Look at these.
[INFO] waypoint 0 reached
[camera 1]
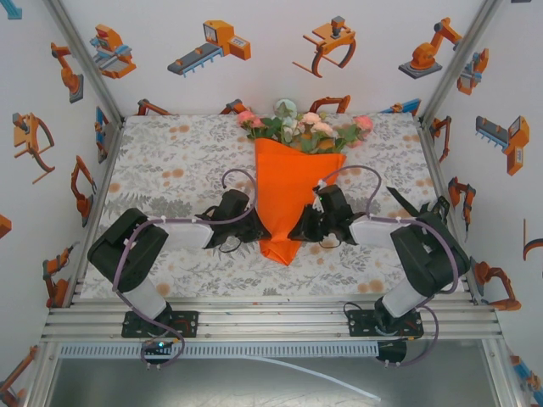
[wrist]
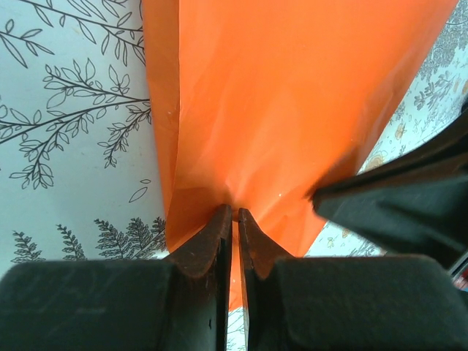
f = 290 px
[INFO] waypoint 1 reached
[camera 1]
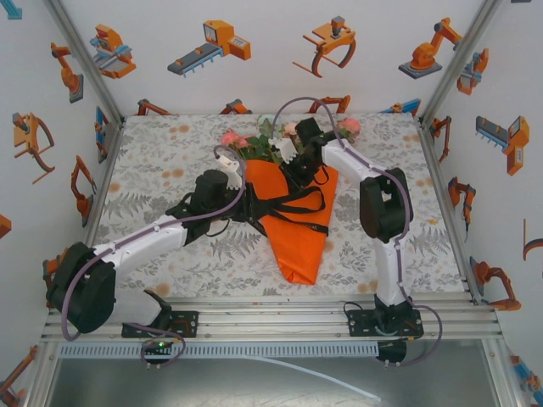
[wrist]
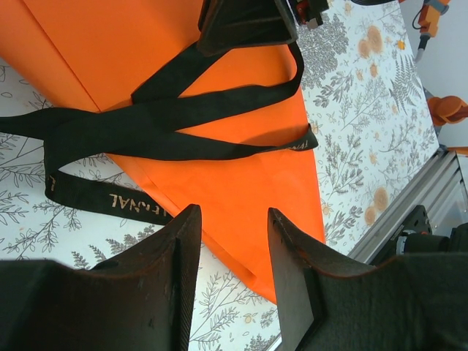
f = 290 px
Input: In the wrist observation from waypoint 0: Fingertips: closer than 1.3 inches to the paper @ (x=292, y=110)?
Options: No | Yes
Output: No
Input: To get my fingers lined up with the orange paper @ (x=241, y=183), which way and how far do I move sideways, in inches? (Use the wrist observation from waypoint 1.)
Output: Right by 0.3 inches
